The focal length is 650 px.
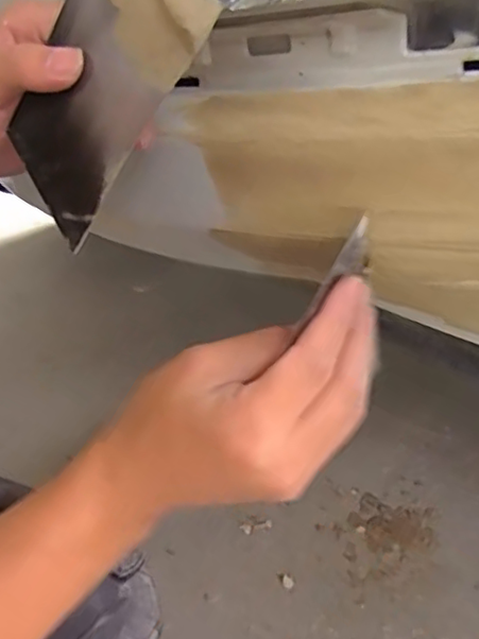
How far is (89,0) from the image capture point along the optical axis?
279 mm

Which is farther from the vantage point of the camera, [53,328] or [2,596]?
[53,328]

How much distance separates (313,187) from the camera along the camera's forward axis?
0.304 metres

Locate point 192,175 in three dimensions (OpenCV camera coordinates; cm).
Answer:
(-2.5, -7.6, 33.8)

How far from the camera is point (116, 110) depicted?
27.9cm

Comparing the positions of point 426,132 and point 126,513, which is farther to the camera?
point 126,513

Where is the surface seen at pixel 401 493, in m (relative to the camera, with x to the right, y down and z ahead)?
(0.205, 0.219, 0.862)

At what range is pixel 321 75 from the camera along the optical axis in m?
0.308

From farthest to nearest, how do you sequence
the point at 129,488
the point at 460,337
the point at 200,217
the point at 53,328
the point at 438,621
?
the point at 53,328 > the point at 438,621 > the point at 460,337 > the point at 200,217 > the point at 129,488

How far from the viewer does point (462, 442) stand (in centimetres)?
94.0

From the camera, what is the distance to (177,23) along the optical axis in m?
0.253

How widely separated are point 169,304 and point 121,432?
3.428 feet

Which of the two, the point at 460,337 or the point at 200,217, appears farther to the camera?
the point at 460,337

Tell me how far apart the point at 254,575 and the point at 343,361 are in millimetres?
541

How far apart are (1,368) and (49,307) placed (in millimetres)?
202

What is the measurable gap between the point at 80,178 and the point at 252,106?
0.303ft

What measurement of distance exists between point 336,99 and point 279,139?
3.1cm

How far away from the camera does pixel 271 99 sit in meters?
0.313

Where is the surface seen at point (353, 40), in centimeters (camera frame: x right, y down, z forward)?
(5.2, -12.8, 29.3)

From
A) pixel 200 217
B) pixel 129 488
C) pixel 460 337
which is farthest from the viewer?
pixel 460 337

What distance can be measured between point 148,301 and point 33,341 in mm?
252

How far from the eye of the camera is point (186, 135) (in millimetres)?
327

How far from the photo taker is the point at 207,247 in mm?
385
